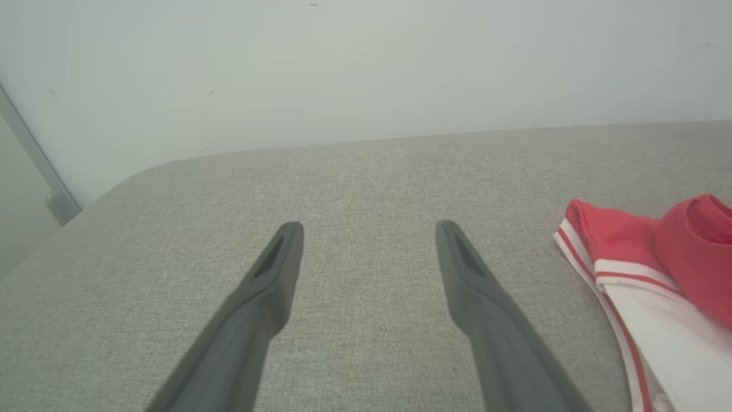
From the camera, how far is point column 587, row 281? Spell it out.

Twenty-one centimetres

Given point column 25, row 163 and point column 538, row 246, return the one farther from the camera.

Point column 25, row 163

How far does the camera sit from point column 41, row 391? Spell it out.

Twenty centimetres

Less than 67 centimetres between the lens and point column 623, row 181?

Yes

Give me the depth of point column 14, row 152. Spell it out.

Sixty-six centimetres

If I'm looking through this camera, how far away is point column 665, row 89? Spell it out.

Fifty-six centimetres

